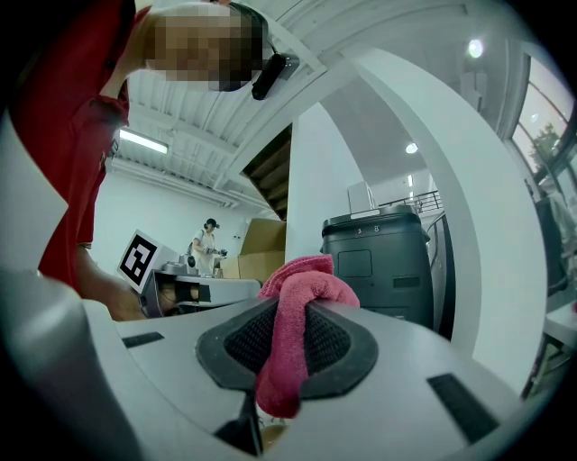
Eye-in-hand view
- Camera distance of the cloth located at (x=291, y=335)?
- about 9.3cm
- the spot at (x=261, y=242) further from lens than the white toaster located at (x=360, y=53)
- This image doesn't seem to have a white toaster in it.
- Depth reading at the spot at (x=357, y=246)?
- about 59.9cm
